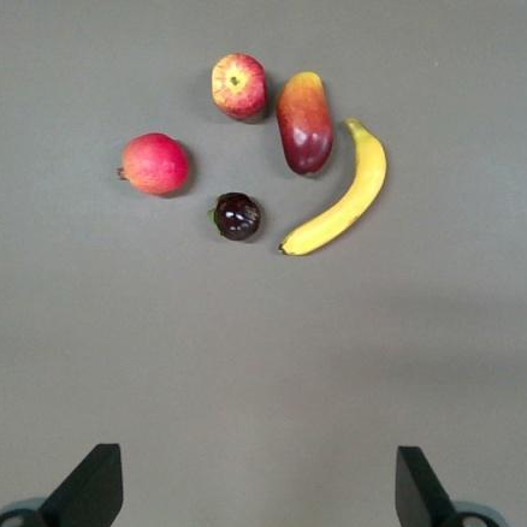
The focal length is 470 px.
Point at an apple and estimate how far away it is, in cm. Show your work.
Pixel: (238, 88)
Opposite edges: (211, 86), (266, 86)
Apparent span = 266 - 211 = 55 px
Actual span ≈ 6.5 cm
Depth = focal length * actual span / apparent span = 470 * 6.5 / 55 = 55.5 cm
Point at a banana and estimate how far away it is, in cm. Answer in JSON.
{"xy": [348, 197], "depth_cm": 58.0}
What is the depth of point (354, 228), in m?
0.62
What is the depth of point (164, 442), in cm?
68.0
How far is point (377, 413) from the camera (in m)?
0.66
